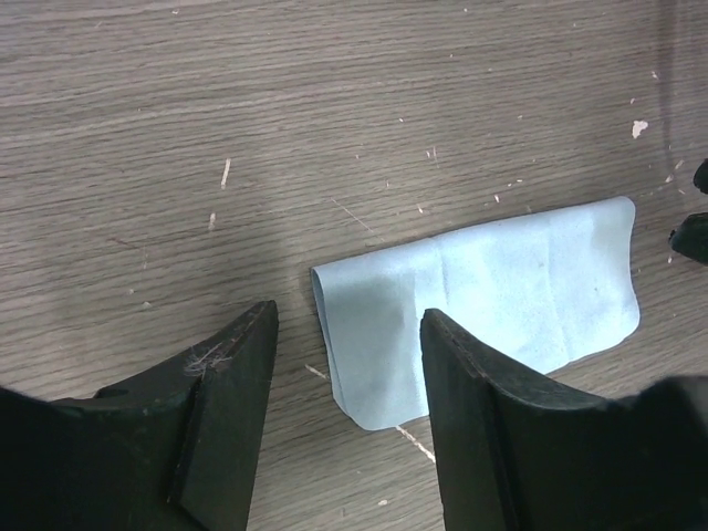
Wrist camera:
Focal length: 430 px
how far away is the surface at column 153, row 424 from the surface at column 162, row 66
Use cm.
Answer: Roughly 13.1 cm
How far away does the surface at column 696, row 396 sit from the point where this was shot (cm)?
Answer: Roughly 3.6 cm
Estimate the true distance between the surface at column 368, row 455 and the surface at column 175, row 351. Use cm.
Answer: Roughly 8.0 cm
